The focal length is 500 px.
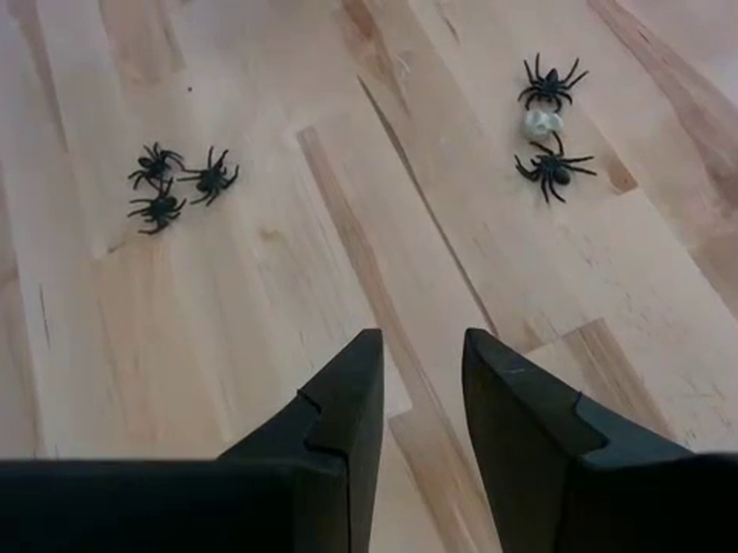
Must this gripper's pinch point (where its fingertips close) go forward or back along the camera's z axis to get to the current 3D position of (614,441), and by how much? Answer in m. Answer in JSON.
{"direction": "back", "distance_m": 0.047}

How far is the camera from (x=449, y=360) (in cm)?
21.5

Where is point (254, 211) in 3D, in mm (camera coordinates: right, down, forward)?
(-59, -34, 261)

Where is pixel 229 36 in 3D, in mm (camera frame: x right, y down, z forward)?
(-83, -144, 300)

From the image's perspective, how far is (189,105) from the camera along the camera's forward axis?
0.958ft

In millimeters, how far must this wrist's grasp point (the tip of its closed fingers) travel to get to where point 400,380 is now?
113

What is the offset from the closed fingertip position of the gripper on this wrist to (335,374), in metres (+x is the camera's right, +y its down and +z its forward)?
(-0.020, -0.002, -0.026)

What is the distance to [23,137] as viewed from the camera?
31.9 cm

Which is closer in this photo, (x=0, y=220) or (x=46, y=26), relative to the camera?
(x=0, y=220)

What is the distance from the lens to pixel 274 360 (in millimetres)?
236

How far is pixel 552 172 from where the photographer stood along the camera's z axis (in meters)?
0.225

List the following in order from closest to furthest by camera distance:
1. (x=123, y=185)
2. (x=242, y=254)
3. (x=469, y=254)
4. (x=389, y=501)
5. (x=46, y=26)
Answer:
(x=389, y=501)
(x=469, y=254)
(x=242, y=254)
(x=123, y=185)
(x=46, y=26)

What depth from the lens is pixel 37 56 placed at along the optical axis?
1.109 feet

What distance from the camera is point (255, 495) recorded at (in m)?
0.034

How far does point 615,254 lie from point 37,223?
1.020 ft

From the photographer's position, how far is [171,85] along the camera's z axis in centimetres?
30.0

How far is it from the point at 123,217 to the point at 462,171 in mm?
186

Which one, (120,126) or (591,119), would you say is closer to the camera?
(591,119)

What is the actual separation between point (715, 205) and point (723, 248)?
0.063 feet

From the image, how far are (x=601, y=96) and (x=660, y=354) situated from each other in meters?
0.122

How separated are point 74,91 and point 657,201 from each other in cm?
34.0

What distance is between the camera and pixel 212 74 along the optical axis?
0.295 metres

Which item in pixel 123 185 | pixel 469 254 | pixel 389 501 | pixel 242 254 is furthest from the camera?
pixel 123 185

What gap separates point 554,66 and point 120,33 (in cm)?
26.9

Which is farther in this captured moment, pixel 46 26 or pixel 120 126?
pixel 46 26

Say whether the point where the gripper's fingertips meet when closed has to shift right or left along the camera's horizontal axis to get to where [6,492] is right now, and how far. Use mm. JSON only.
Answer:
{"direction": "left", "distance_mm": 39}

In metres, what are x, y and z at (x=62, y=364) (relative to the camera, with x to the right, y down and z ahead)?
(-0.159, 0.046, 0.264)
